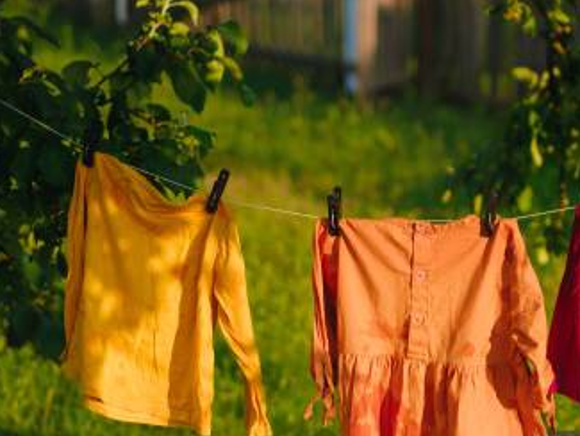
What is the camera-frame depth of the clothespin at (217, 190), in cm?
322.1
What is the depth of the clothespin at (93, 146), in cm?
329.7
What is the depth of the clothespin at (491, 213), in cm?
320.5
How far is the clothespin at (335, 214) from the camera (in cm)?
316.2
